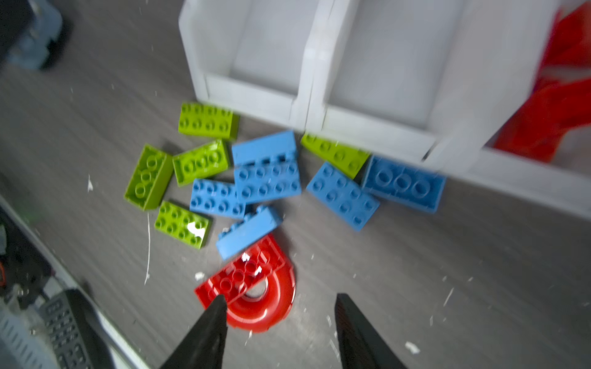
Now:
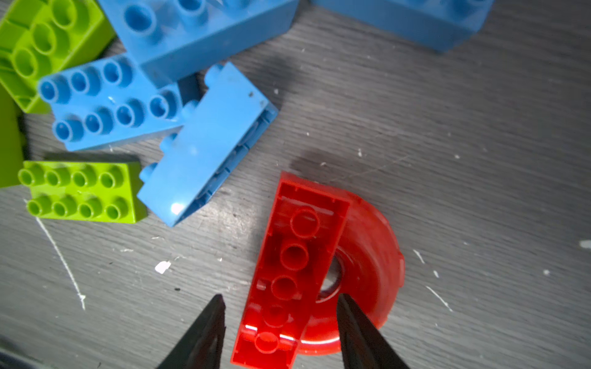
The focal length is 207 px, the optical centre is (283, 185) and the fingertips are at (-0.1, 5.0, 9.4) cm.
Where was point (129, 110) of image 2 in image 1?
[224, 206]
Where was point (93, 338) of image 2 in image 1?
[139, 303]
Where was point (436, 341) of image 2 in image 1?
out of view
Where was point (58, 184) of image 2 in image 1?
[175, 218]
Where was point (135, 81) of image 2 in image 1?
[230, 196]
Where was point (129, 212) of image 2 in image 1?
[199, 243]
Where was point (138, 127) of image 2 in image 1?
[223, 213]
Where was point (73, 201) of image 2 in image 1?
[176, 227]
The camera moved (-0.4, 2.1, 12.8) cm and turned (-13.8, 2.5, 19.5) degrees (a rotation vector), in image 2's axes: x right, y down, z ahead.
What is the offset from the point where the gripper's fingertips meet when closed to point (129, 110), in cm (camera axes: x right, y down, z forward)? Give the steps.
Match in image 1: (224, 206)
Lens distortion: small
Corrected for the turn = (224, 206) rotated by (13.8, -2.5, -19.5) degrees = (217, 177)
Parallax in x = 217 − 129 = 88 px
Pixels from centre = 217 − 283 = -66 px
Depth = (focal length × move right − pixels from centre × move ahead) / parallax = (207 × (-0.4) − (-66) × 12.8) / 88 = (-82.8 − (-844.8)) / 88 = 762 / 88 = 8.7 cm
Right of the camera = (x − centre x) × depth / focal length = (129 − 283) × 8.7 / 207 = -6.5 cm
Down from the camera = (y − centre y) × depth / focal length = (110 − 185) × 8.7 / 207 = -3.2 cm
From the fingertips = (right, down, depth) − fingertips = (-6.5, -3.2, 8.7) − (-0.1, 5.0, 9.4) = (-6.4, -8.2, -0.7) cm
Would the fingertips close on that exact spot? no
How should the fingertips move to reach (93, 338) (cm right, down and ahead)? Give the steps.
Match in image 1: (139, 303)
Lens distortion: small
Corrected for the turn = (139, 303) rotated by (13.8, -2.5, -19.5) degrees = (180, 284)
Parallax in x = 180 − 93 = 87 px
Pixels from centre = 180 − 283 = -103 px
Depth = (focal length × move right − pixels from centre × move ahead) / parallax = (207 × (-0.4) − (-103) × 12.8) / 87 = (-82.8 − (-1318.4)) / 87 = 1235.6 / 87 = 14.2 cm
Right of the camera ≈ -13.1 cm
Down from the camera ≈ 9.9 cm
From the fingertips = (right, down, depth) − fingertips = (-13.1, 9.9, 14.2) − (-0.1, 5.0, 9.4) = (-13.0, 4.9, 4.8) cm
Would the fingertips close on that exact spot? no
